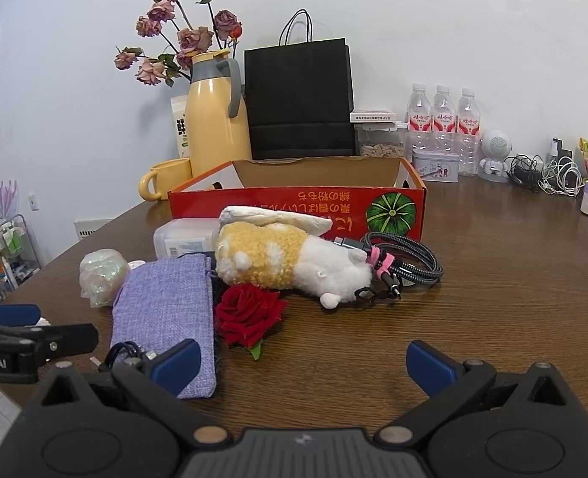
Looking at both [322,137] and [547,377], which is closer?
[547,377]

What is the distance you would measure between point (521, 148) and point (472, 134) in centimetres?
18.3

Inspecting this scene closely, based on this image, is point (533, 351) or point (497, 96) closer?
point (533, 351)

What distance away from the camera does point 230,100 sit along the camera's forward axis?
1.982ft

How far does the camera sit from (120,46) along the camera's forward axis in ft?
2.732

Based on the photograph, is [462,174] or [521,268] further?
[462,174]

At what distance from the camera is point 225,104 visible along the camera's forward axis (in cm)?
60.3

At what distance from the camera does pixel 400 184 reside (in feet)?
1.651

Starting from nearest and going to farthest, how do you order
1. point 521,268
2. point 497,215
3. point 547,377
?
1. point 547,377
2. point 521,268
3. point 497,215

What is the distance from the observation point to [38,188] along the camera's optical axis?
1.210 metres

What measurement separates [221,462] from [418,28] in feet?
2.902

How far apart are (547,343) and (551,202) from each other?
0.511 m

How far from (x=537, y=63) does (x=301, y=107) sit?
66.2 cm

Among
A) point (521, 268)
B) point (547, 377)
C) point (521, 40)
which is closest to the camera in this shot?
point (547, 377)

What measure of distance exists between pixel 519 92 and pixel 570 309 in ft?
2.229

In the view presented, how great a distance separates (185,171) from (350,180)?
36.4cm

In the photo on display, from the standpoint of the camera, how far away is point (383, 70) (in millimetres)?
703

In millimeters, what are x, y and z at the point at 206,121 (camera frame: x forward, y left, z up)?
(609, 181, 245)

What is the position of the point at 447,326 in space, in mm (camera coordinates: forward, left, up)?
(233, -127, -71)

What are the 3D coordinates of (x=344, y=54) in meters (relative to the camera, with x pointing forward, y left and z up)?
(0.606, -0.106, 0.409)

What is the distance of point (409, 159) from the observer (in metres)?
0.713

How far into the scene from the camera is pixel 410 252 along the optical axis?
0.330 metres

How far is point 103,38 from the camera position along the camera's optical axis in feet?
2.719
